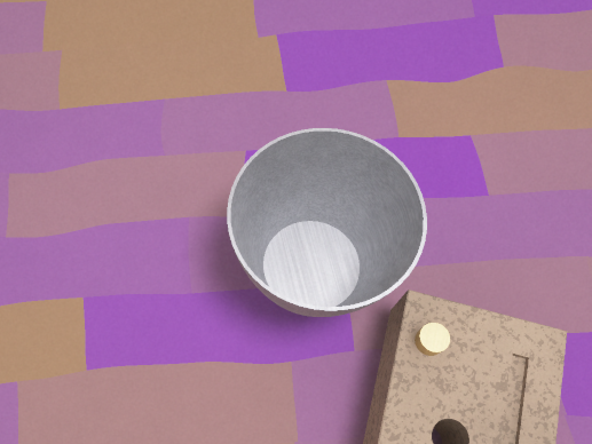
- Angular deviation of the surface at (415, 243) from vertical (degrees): 7 degrees
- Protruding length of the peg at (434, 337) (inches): 0.3 inches
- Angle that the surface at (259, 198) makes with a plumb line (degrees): 14 degrees
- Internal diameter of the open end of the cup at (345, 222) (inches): 2.9 inches
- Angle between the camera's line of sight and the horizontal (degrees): 66 degrees
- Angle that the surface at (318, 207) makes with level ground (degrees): 72 degrees
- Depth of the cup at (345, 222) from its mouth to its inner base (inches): 2.4 inches
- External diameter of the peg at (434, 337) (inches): 0.5 inches
